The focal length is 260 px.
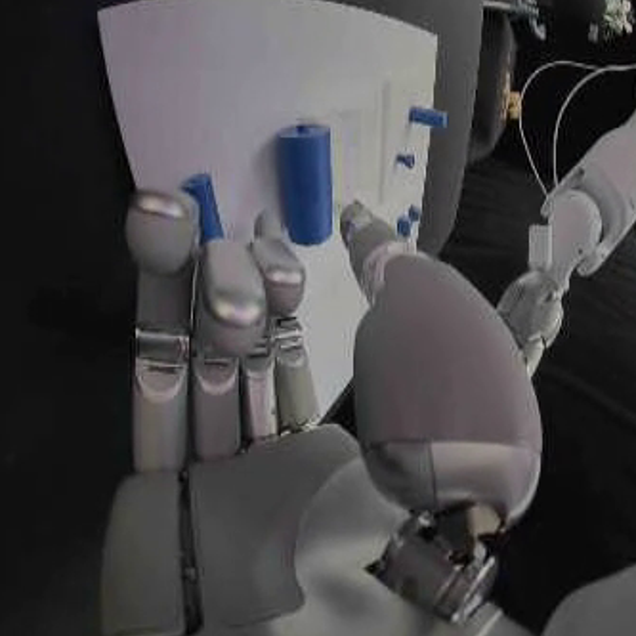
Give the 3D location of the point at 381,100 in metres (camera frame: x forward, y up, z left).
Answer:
(0.199, 0.162, -0.060)

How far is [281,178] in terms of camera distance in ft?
0.510

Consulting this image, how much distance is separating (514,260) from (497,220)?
347 mm

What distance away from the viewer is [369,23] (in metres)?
0.151

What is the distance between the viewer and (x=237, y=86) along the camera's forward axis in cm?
10.8

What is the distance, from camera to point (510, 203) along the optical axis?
148.5 cm

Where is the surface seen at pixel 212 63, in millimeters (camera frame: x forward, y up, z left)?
(94, 98, 53)

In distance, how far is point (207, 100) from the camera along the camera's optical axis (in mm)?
100

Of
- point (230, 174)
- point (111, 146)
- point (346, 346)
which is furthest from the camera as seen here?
point (346, 346)

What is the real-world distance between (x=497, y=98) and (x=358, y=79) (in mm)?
1387

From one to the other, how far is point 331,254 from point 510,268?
1.360 m

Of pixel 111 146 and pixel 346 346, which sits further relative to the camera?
pixel 346 346

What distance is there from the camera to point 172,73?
0.271 ft

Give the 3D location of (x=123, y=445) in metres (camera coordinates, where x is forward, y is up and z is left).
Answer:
(0.142, -0.075, 0.134)

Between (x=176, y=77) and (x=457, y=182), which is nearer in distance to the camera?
(x=176, y=77)

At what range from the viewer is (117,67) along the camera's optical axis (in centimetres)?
6.4

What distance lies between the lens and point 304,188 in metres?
0.142

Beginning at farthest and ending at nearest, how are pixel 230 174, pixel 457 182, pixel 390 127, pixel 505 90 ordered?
pixel 505 90 → pixel 457 182 → pixel 390 127 → pixel 230 174

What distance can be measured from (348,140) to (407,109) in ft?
0.380

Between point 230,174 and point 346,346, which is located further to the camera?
point 346,346

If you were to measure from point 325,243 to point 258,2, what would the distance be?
158mm

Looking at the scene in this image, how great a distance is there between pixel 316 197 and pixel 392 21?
7.09 inches

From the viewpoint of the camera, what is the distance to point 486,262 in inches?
45.91
